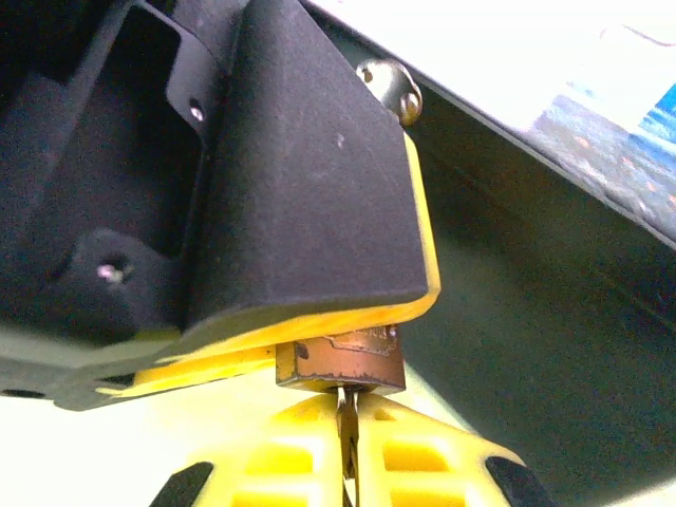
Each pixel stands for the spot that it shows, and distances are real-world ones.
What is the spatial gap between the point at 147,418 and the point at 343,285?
0.102 m

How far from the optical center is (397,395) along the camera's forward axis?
14.9 cm

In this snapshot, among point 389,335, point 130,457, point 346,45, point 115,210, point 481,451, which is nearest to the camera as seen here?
point 115,210

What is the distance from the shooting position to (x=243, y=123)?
50 mm

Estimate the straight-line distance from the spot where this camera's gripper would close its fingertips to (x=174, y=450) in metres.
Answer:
0.058

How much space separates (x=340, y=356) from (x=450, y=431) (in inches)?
0.94

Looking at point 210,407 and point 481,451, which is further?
point 210,407

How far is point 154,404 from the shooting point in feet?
0.405

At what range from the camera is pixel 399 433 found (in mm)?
72

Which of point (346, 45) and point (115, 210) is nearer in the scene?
point (115, 210)

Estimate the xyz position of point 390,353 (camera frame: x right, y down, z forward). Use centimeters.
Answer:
(1.1, 2.2, 9.0)

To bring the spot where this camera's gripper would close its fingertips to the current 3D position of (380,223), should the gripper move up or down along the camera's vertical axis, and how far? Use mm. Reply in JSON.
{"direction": "up", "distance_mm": 41}

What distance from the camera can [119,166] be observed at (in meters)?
0.042

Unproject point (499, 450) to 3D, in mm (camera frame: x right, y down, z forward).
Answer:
(26, 32, 66)

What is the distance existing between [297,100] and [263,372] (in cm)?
10.8

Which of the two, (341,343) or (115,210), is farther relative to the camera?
(341,343)

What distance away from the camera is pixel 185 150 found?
0.159 feet

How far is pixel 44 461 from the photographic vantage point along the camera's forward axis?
4.18 inches

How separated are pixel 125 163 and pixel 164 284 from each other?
1.4 cm

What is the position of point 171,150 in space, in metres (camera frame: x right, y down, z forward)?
(-0.020, -0.012, 0.047)

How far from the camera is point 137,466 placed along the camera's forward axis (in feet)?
0.365

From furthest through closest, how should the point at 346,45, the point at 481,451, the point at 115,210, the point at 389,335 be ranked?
1. the point at 346,45
2. the point at 389,335
3. the point at 481,451
4. the point at 115,210

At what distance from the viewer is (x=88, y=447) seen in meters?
0.111

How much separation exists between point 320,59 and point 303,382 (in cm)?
5.6

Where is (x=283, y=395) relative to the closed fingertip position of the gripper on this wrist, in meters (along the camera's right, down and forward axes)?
(-0.021, 0.011, 0.044)

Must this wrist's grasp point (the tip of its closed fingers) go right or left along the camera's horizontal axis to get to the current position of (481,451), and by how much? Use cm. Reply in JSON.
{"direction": "right", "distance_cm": 2.1}
